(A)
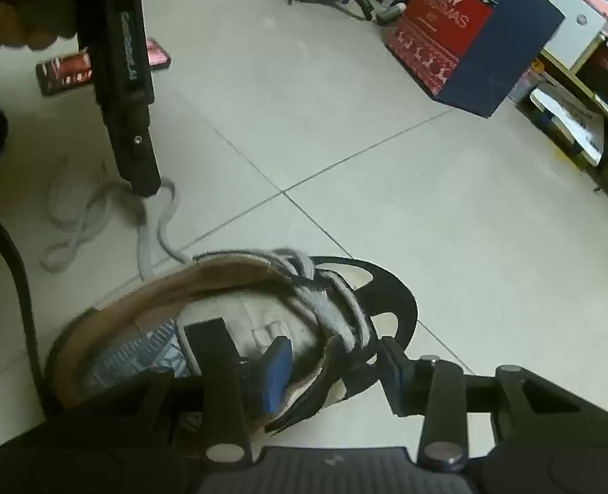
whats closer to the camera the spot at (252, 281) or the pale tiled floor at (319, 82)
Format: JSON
{"answer": "spot at (252, 281)"}
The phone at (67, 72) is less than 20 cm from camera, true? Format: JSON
{"answer": false}
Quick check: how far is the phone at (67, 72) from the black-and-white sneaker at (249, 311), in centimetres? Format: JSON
{"answer_cm": 36.9}
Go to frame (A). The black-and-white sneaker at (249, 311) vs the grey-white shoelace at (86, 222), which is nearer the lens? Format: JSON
{"answer": "black-and-white sneaker"}
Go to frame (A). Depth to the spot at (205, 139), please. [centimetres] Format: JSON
{"answer_cm": 34.7}
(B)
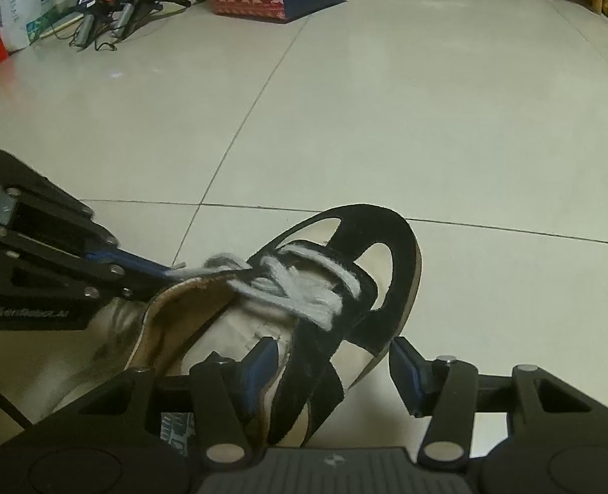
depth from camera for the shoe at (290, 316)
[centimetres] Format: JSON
{"answer_cm": 15.1}
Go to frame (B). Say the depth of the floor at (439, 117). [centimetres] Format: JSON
{"answer_cm": 36.1}
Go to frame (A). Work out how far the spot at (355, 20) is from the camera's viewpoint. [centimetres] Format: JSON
{"answer_cm": 79.8}
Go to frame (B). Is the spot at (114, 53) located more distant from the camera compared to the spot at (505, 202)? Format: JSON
{"answer": true}
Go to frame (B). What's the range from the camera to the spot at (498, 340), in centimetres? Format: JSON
{"answer_cm": 21.5}
